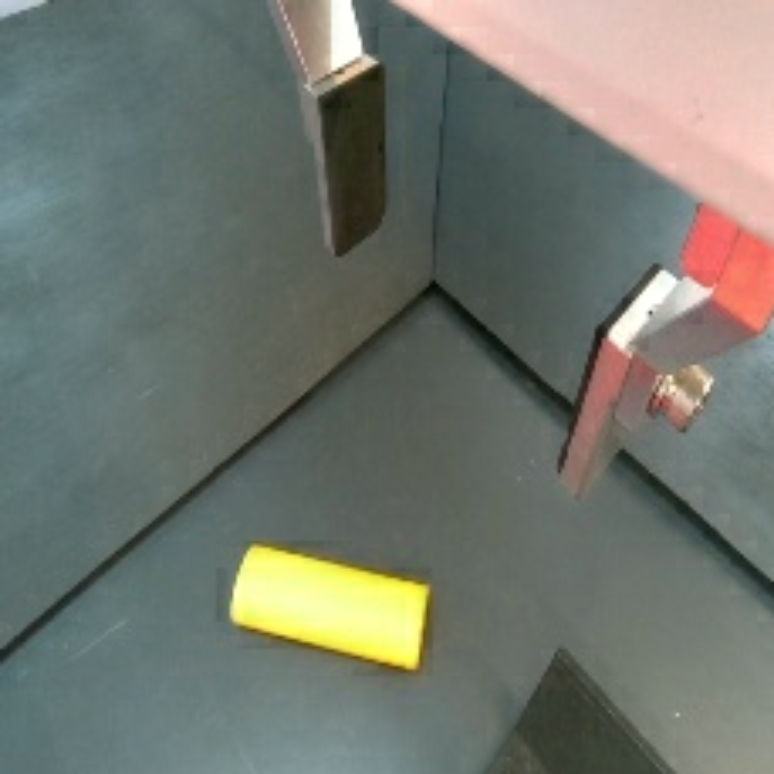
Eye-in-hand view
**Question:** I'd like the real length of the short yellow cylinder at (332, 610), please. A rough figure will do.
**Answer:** 10 cm

